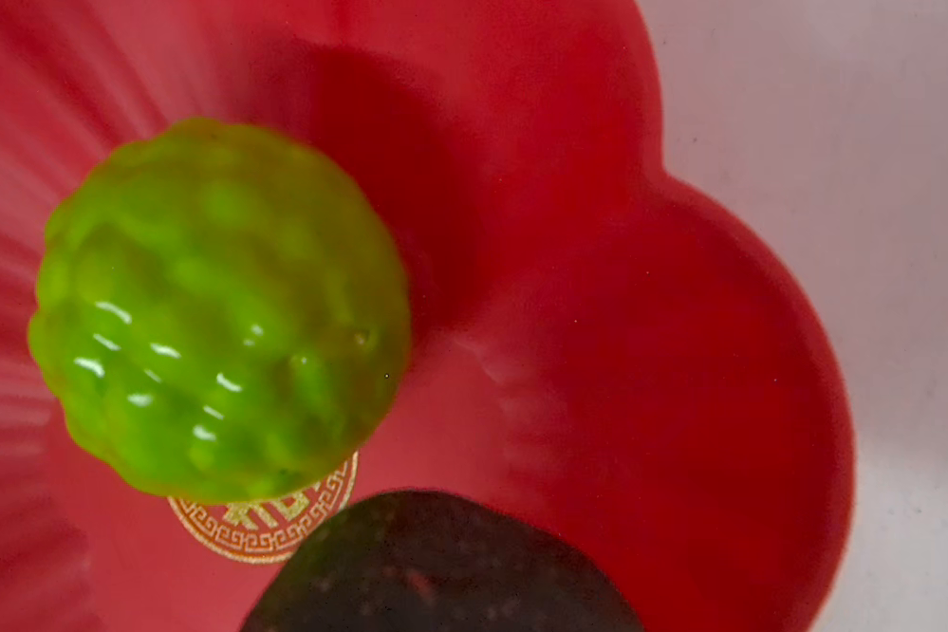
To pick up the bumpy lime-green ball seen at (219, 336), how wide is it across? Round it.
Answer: 7 cm
